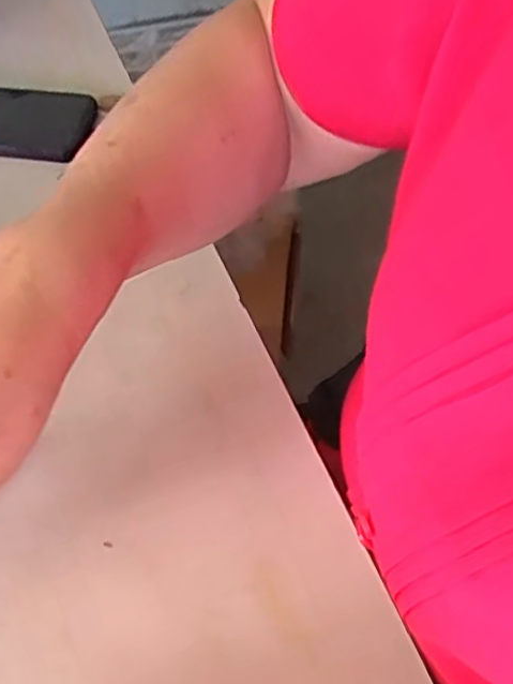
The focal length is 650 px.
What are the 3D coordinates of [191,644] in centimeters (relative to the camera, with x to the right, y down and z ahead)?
(-3.2, 15.0, 29.9)

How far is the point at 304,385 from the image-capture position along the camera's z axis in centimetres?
136.8

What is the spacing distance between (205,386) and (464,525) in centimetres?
21.4

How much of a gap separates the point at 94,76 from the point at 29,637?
1.770 ft

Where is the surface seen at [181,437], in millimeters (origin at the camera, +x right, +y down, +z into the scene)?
(-44, 57, 374)

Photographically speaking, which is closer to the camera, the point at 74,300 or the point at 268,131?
the point at 74,300

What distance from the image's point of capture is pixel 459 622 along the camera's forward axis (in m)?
0.225

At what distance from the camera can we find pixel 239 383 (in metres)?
0.409

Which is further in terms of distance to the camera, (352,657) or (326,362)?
(326,362)

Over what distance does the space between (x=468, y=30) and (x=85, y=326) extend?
0.603ft

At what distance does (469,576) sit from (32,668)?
0.692 feet

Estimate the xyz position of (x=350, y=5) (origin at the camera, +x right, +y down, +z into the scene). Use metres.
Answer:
(0.037, -0.135, 0.322)

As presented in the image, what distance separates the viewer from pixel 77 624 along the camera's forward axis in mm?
303

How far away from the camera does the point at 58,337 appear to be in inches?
10.80

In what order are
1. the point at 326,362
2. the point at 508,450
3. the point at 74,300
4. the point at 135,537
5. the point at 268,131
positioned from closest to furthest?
the point at 508,450, the point at 74,300, the point at 135,537, the point at 268,131, the point at 326,362

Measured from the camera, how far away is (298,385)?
4.466 ft

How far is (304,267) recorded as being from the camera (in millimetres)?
1282

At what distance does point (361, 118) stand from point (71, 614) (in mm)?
285

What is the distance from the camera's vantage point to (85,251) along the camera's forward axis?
0.288 metres

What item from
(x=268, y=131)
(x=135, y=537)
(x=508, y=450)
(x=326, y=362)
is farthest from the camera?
(x=326, y=362)

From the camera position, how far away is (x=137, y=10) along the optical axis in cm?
228.3

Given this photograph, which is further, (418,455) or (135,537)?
(135,537)

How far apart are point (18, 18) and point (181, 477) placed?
587 mm
